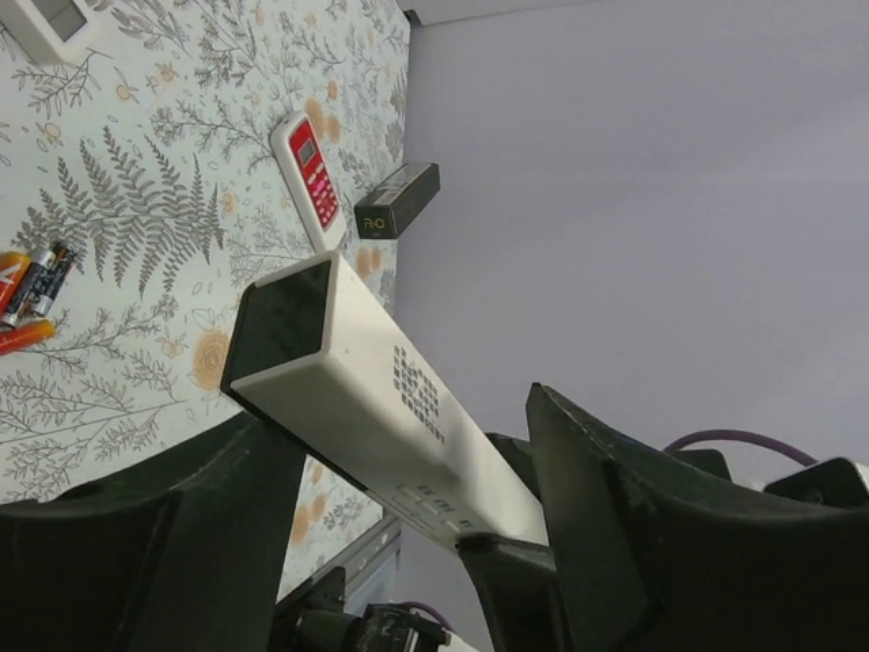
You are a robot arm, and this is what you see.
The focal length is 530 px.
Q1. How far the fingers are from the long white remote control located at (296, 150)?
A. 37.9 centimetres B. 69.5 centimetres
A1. A

